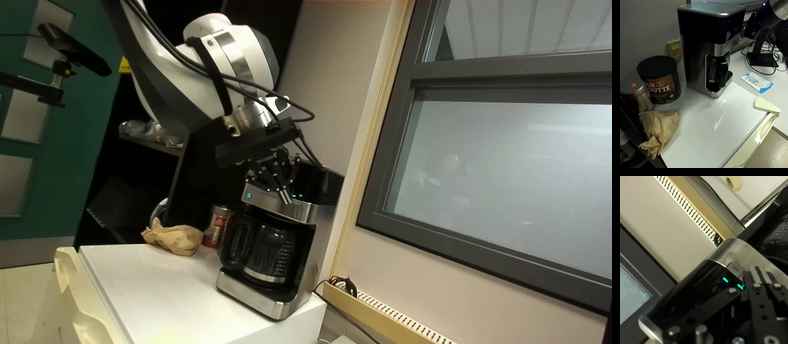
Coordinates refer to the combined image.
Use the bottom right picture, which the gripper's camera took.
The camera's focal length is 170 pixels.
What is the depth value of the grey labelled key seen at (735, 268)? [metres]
That's 0.175 metres.

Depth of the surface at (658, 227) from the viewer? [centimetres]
The surface at (658, 227) sits about 56.5 centimetres away.

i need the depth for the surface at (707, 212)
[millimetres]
It's roughly 592 millimetres from the lens.

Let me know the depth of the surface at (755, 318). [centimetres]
Around 8.5 centimetres.

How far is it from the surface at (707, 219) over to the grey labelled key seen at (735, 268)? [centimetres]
They're about 42.6 centimetres apart.

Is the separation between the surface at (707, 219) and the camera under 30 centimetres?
no

